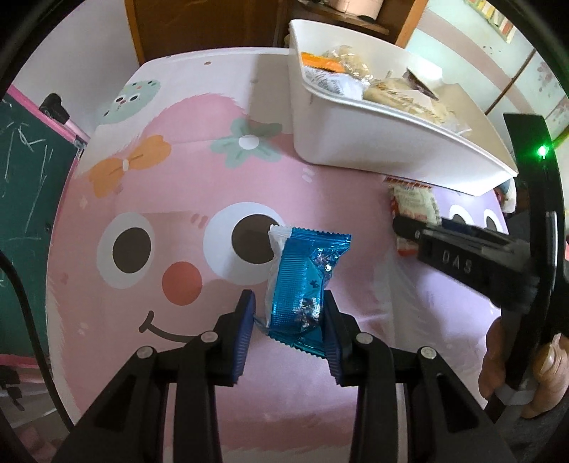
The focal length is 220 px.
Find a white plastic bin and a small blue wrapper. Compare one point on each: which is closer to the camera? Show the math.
White plastic bin: at (336, 130), depth ≈ 15.2 cm
Small blue wrapper: at (309, 254), depth ≈ 10.8 cm
Depths: 10.8 < 15.2
Closer to the camera: small blue wrapper
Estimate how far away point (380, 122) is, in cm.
13.7
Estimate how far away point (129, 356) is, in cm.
12.9
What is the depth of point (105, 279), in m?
0.145
